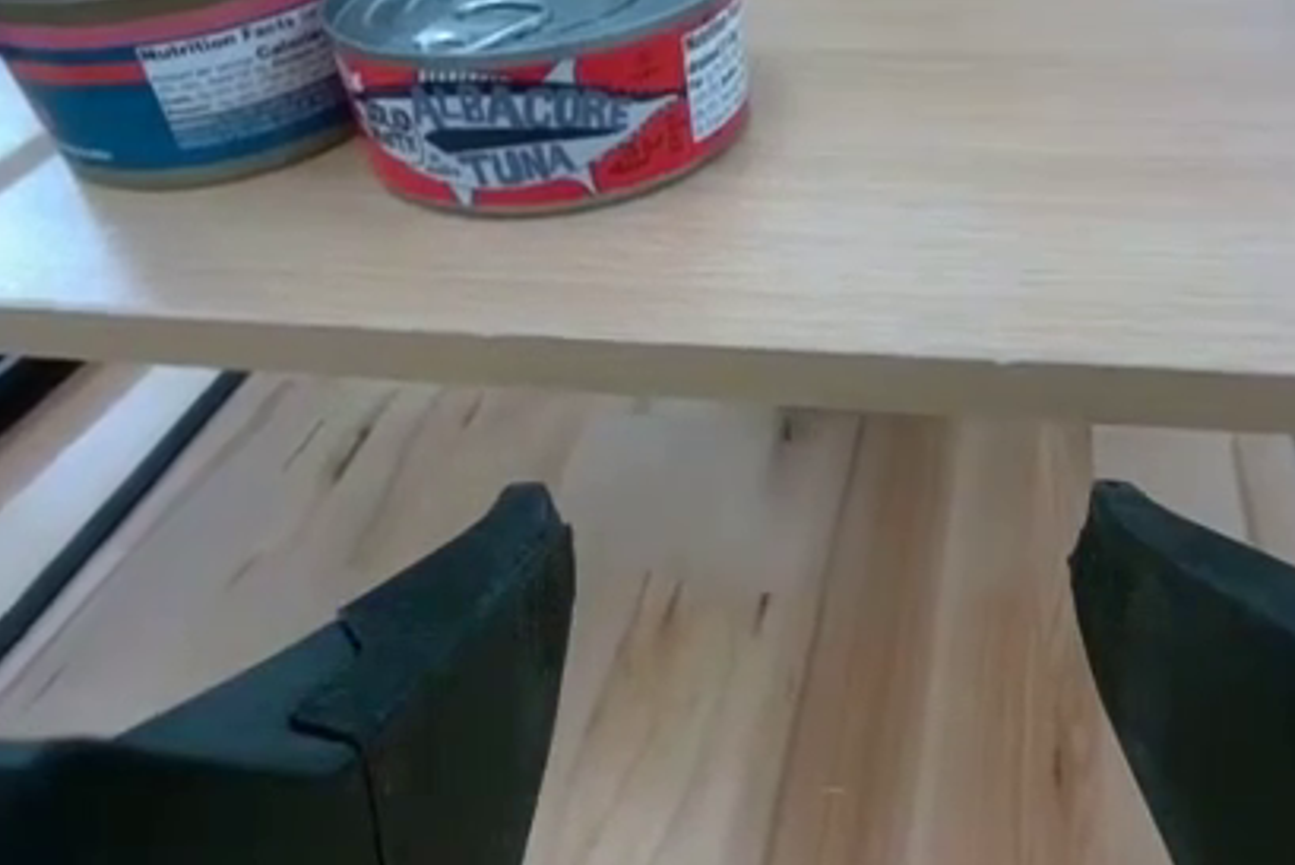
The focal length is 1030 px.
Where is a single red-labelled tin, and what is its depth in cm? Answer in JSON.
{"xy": [546, 64], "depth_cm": 16.3}
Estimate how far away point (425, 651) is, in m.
0.07
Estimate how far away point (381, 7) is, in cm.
19.5
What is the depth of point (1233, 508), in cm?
35.0
